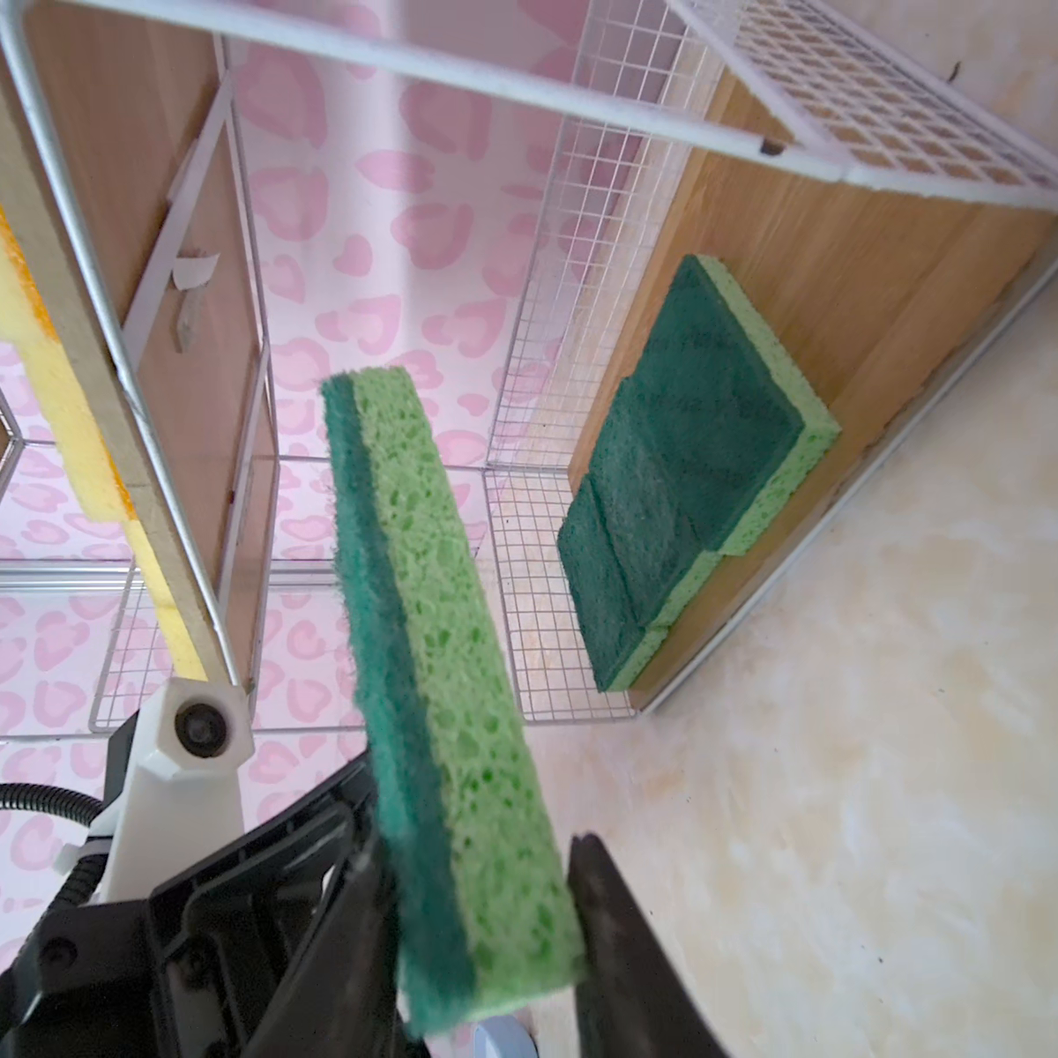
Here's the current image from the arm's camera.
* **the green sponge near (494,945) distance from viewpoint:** 8 cm
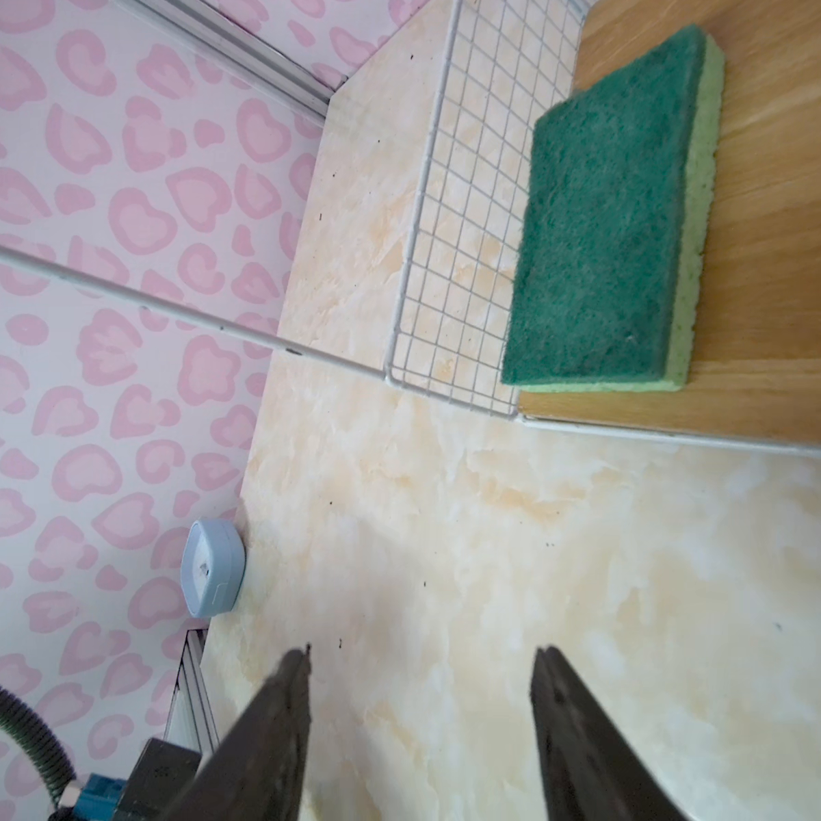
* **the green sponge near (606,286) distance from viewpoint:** 16 cm
